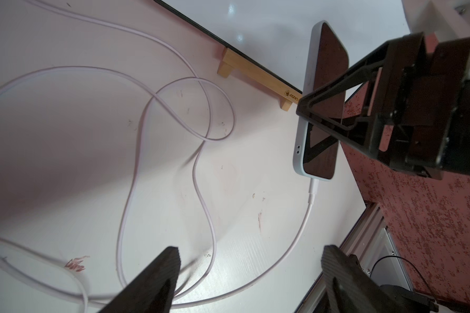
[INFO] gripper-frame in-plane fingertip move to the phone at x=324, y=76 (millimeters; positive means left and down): [-77, -72]
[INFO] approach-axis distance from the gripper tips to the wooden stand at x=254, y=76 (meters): 0.276
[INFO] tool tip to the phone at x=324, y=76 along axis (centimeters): 13.8
